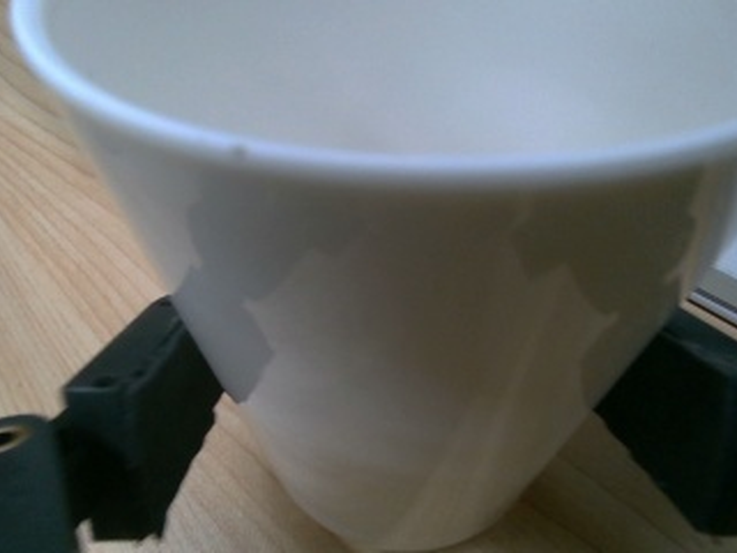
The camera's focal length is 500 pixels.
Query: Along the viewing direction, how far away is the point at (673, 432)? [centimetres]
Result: approx. 7 cm
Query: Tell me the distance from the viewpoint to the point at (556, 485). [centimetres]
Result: approx. 11 cm
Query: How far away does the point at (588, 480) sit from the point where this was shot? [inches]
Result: approx. 4 in
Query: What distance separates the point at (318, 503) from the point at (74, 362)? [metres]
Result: approx. 0.09 m
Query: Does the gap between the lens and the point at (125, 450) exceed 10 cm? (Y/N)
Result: N
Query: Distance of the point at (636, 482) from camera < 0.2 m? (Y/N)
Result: Y
